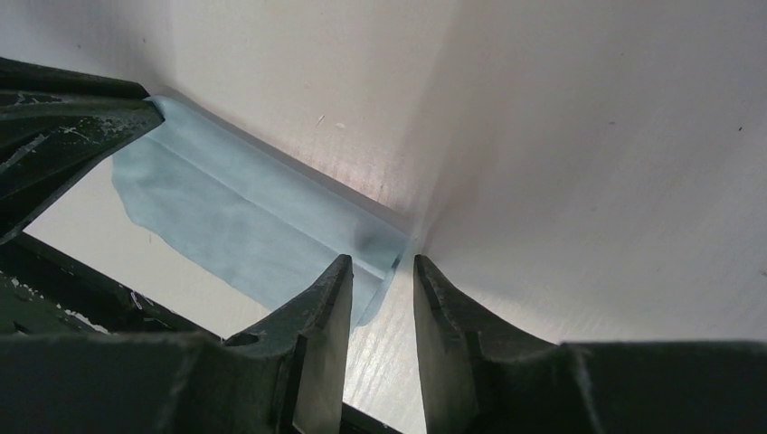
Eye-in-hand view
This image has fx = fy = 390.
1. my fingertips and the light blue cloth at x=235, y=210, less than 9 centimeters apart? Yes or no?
yes
